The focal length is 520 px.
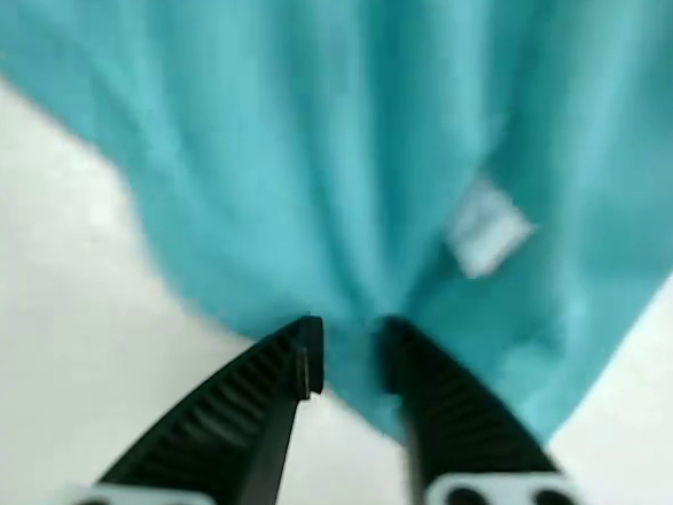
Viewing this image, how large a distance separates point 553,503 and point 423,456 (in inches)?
0.80

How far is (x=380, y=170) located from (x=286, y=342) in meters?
0.046

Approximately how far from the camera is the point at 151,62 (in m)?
0.118

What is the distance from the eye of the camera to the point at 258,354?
114 millimetres

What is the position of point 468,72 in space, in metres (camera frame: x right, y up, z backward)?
(0.029, 0.040, -0.115)

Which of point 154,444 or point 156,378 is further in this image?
point 156,378

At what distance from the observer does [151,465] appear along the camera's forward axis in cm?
8.3

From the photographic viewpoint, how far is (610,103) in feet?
0.377

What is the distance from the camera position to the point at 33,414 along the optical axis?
15.4cm

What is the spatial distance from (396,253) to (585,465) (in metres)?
0.083

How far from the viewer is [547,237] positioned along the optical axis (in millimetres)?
124

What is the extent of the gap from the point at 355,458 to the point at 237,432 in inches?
2.74

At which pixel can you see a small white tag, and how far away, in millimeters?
[484, 232], 125 millimeters

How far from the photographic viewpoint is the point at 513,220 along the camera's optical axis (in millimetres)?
124

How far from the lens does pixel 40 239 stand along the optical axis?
5.25 inches

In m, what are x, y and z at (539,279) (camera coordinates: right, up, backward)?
(0.050, -0.007, -0.126)

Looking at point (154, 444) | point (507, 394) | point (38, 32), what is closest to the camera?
point (154, 444)

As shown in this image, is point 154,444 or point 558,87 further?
point 558,87
